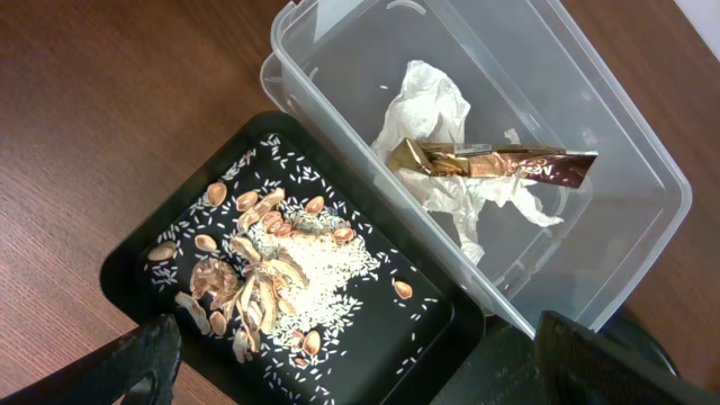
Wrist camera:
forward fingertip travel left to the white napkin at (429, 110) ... 26 centimetres
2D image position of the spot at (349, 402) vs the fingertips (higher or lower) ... lower
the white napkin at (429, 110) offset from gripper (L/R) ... 6 centimetres right
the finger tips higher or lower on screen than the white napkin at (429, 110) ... lower
